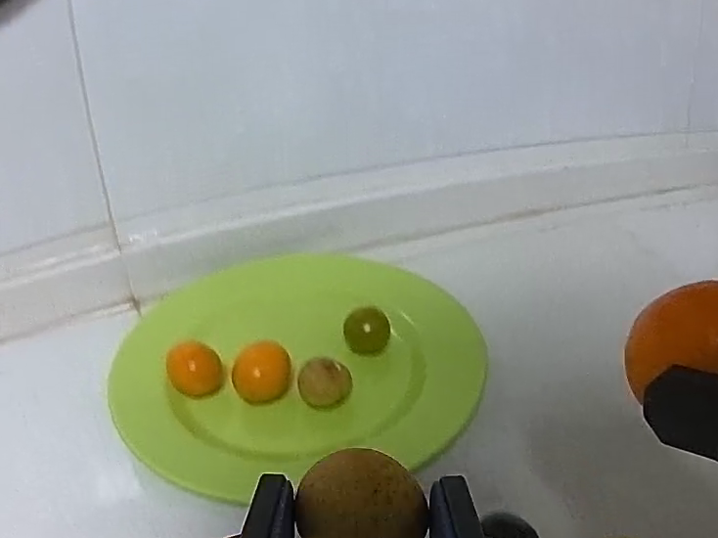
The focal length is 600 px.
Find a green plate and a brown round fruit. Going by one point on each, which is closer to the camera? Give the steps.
Green plate: pixel (447, 401), depth: about 31.1 cm
Brown round fruit: pixel (361, 506), depth: about 11.1 cm
Depths: 11.1 < 31.1
Closer to the camera: brown round fruit
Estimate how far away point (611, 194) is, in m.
0.545
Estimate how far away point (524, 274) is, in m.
0.441
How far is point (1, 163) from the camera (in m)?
0.340
